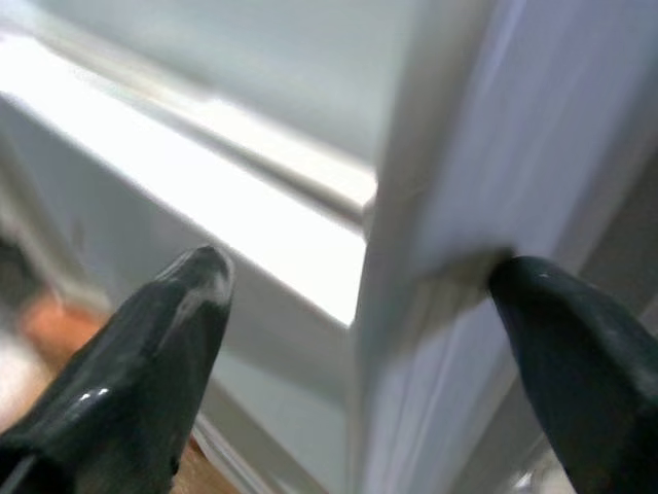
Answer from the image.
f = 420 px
1. What is the depth value of the surface at column 445, row 349, in cm?
About 11.2 cm.
2. So how far away from us is the surface at column 552, row 420 in this picture, in cm?
About 7.8 cm.
3. depth of the surface at column 501, row 313
I need it in cm.
About 9.5 cm.
4. camera to the surface at column 539, row 80 distance pls
I need it in cm.
About 6.8 cm.
5. Along the viewing direction, how far away is the surface at column 551, row 371, in cm?
About 7.7 cm.
